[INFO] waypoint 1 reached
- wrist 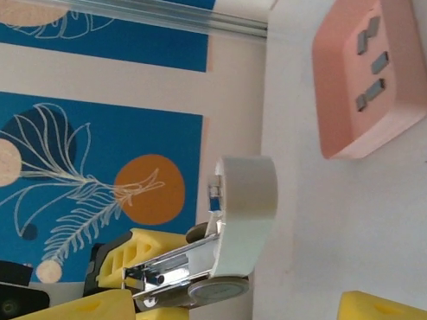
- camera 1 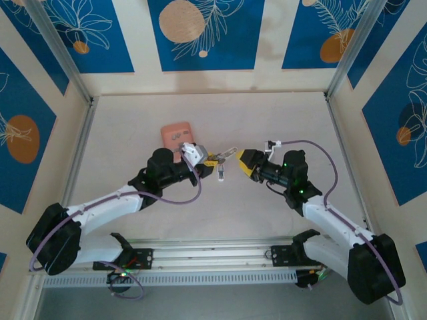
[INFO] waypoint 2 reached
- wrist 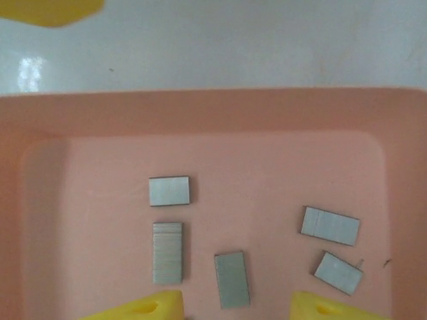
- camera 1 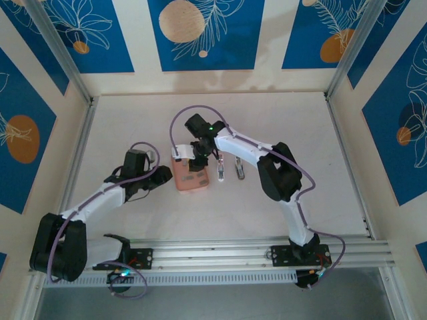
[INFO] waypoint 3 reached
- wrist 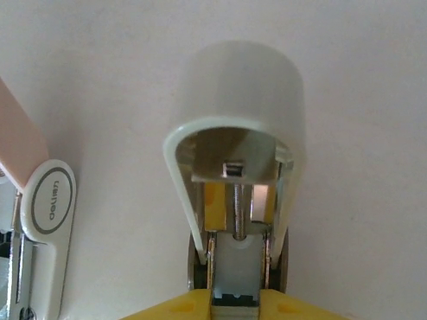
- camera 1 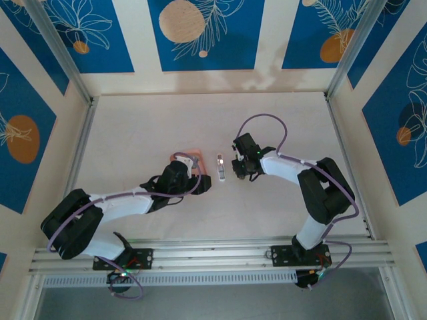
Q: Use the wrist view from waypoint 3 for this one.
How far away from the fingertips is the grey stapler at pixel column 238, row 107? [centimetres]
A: 6.3 centimeters from the fingertips.
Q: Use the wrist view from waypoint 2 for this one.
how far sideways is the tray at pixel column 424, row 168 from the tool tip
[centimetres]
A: About 7.5 centimeters right, I think.
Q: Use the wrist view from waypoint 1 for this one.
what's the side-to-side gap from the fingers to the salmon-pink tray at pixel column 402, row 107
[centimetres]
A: For the salmon-pink tray at pixel column 402, row 107: 14.0 centimeters right.
